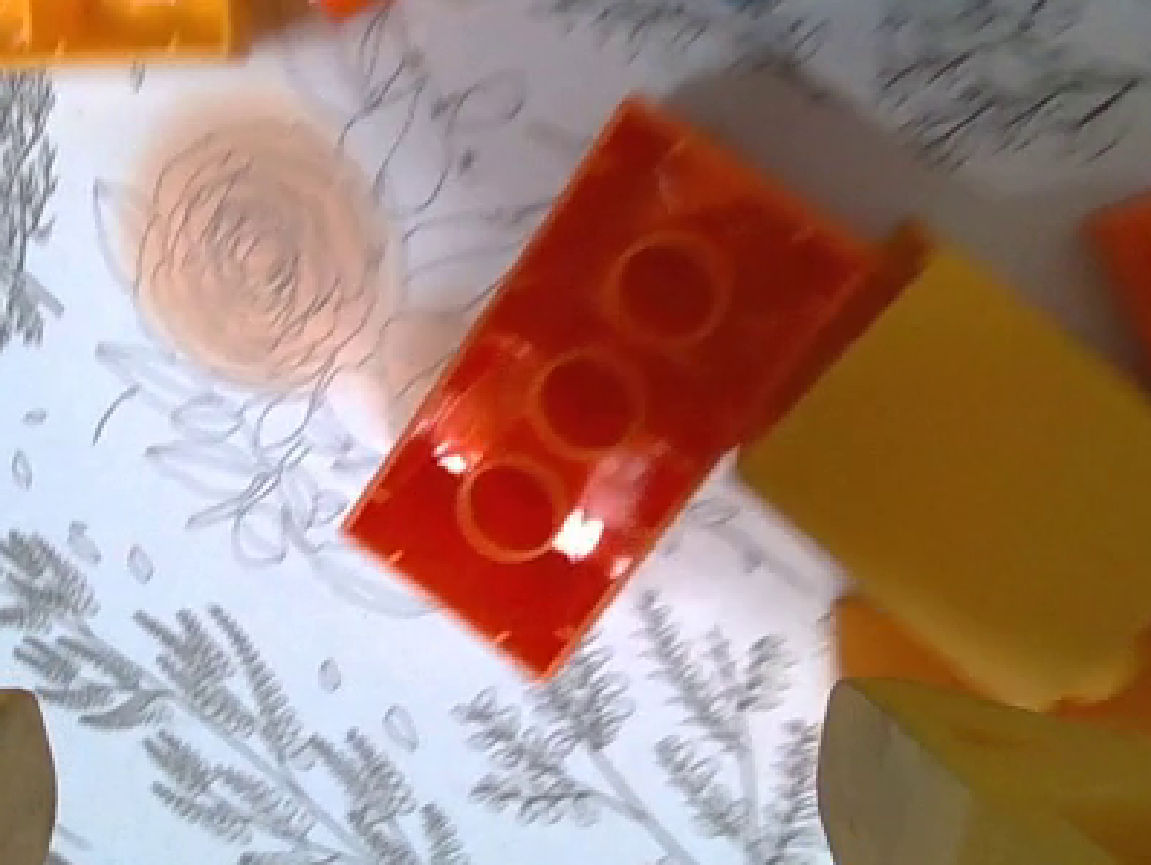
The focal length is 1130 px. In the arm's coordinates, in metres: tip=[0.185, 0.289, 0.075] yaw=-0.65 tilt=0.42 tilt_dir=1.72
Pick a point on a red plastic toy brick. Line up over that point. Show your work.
Red plastic toy brick: pixel (600, 380)
Spot straight below the gripper: (540, 554)
Error right in the picture ≈ 0.006 m
Error up in the picture ≈ 0.021 m
Picture right, in the arm's axes = (cos(yaw), sin(yaw)) = (cos(-0.65), sin(-0.65)) = (0.796, -0.605)
Picture up, in the arm's axes = (-sin(yaw), cos(yaw)) = (0.605, 0.796)
Move = error right * picture right + error up * picture up = 0.006 * (0.796, -0.605) + 0.021 * (0.605, 0.796) = (0.017, 0.013) m
Target = tip + move = (0.185, 0.289) + (0.017, 0.013) = (0.202, 0.302) m
Distance to move = sqrt(0.017^2 + 0.013^2) = 0.021 m
Lined up already (within 0.02 m)? 0.021 >= 0.02, so no
